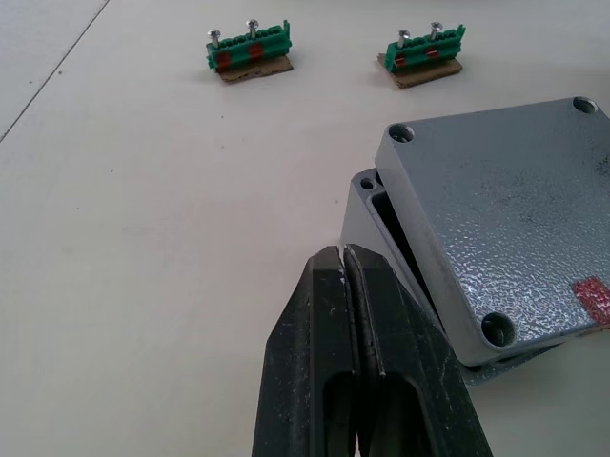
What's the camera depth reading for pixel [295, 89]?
It's about 21.3 cm away.

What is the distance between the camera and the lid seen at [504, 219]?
I'd say 10.4 cm.

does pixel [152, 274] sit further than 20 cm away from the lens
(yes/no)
no

